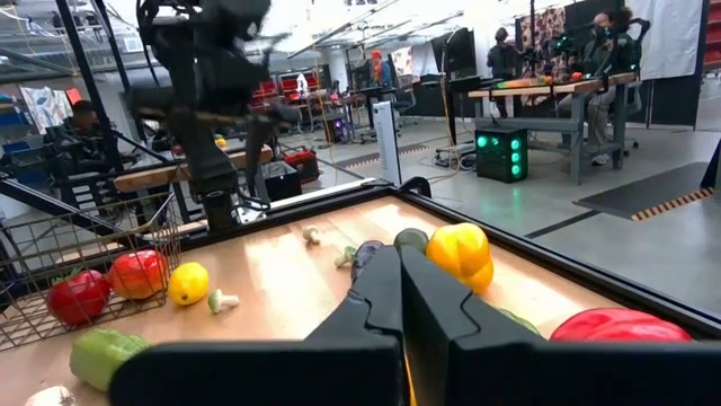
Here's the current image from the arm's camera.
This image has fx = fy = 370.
i need the depth for the surface at <344, 17>
about 5.20 m
Which is nearer to the camera, would you say: the surface at <668, 23> or the surface at <149, 298>?
the surface at <149, 298>
I'd like the distance from the camera to the surface at <582, 335>.
about 0.26 m
Is the surface at <427, 118> set back farther from the camera than the surface at <652, 196>? Yes or no?
yes
Distance of the surface at <237, 268> from the lens?
about 0.60 m
what's the real distance the surface at <427, 118> to the surface at <149, 298>
about 5.62 m
